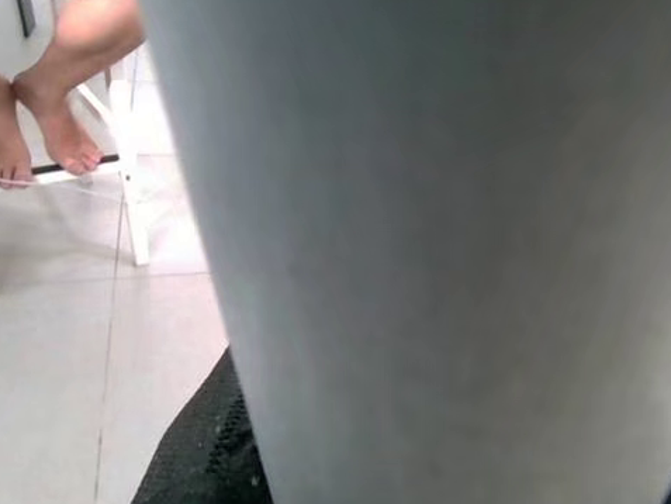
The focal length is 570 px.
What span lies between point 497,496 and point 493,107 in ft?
0.138

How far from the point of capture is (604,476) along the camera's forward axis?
0.061 m

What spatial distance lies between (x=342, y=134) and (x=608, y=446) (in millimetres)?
42

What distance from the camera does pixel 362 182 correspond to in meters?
0.049

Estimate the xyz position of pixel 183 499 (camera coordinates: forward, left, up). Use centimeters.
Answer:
(6.3, 1.6, -2.6)

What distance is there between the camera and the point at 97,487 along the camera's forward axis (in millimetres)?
917

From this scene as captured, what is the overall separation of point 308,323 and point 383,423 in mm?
13

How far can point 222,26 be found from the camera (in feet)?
0.161

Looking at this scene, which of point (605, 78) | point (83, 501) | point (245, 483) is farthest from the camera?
point (83, 501)

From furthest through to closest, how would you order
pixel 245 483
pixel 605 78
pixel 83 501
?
pixel 83 501
pixel 245 483
pixel 605 78

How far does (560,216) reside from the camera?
4.7cm

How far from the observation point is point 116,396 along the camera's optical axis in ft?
3.425

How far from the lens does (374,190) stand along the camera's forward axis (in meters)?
0.049

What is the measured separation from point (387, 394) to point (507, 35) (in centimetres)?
3.5

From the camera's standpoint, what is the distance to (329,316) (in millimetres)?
56

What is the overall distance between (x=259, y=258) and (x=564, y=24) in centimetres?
3.4

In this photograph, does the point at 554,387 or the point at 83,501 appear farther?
the point at 83,501

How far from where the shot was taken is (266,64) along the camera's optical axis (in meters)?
0.048

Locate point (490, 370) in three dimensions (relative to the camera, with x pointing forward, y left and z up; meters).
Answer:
(0.054, -0.015, -0.011)

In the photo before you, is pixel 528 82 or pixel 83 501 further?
pixel 83 501

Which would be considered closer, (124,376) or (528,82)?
(528,82)

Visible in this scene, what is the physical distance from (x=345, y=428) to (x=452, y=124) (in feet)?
0.111

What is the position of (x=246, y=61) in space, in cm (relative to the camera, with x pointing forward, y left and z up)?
(4.9, 0.7, 1.6)
